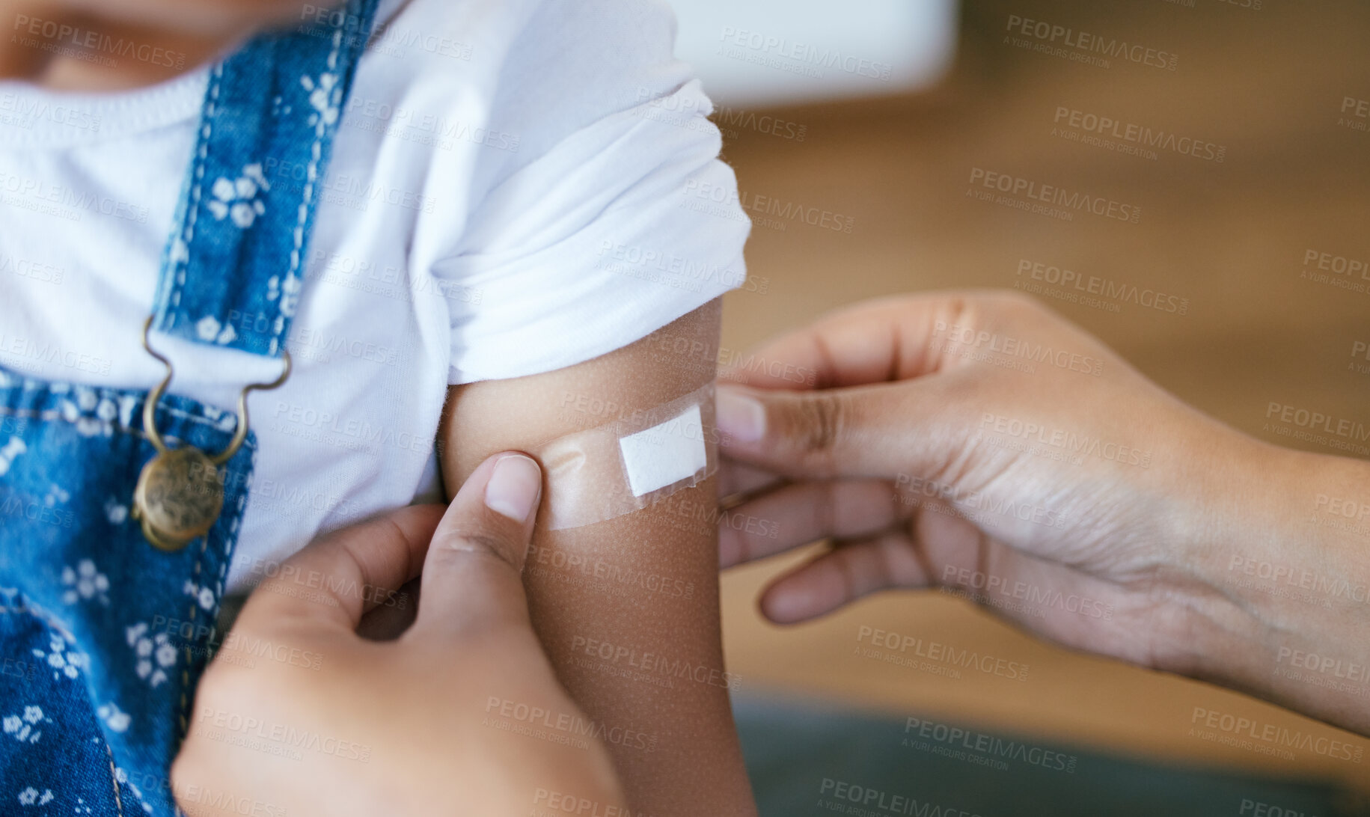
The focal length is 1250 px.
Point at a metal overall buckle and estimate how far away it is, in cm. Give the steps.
Pixel: (185, 470)
Opposite edges: (161, 547), (283, 350)
Span in pixels = √((283 - 161)² + (547 - 350)²) = 232 px
Real span ≈ 5.6 cm
Depth = focal length · real span / span in pixels = 1250 · 5.6 / 232 = 30.2 cm
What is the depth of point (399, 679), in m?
0.300
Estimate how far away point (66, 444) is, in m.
0.292
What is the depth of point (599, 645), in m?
0.348
